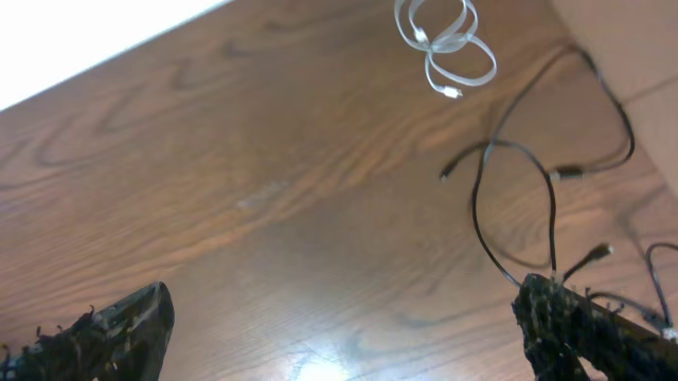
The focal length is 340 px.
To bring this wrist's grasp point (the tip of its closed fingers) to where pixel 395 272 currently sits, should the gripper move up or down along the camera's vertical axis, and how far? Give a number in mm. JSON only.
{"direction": "down", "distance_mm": 79}

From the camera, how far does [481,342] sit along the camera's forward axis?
0.447 m

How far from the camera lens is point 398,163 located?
486 millimetres

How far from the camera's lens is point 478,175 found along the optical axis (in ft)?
1.557

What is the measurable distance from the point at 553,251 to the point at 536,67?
0.261 meters

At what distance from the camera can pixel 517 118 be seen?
1.585 ft

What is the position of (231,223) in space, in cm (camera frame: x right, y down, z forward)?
(-14.9, 5.0, 49.1)

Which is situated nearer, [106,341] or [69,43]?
[106,341]

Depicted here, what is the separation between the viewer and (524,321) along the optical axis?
0.092 metres

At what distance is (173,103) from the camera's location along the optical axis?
1.716 ft

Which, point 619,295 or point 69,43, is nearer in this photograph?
point 619,295

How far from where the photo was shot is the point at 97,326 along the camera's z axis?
0.070m

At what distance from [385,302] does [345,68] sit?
0.340 m

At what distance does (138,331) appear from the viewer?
0.081 metres

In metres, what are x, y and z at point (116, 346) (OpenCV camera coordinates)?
(-0.047, 0.034, 0.073)

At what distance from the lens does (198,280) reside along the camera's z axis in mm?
483

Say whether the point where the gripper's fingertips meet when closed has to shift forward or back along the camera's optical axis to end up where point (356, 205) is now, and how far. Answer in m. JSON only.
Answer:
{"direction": "forward", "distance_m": 0.387}

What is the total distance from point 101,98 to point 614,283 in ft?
2.566

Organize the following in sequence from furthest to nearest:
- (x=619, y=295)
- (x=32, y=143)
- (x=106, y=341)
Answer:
1. (x=32, y=143)
2. (x=619, y=295)
3. (x=106, y=341)

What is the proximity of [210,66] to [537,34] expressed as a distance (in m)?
0.491

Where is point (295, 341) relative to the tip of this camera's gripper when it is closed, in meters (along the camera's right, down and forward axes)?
(-0.055, 0.172, 0.368)

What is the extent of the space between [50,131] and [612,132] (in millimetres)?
830

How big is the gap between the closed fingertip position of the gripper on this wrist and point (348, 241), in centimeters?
38.4

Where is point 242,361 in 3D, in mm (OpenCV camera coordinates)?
(-127, 235, 464)

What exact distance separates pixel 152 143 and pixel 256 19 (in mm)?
250

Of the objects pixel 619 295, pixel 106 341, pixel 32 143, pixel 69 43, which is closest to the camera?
pixel 106 341
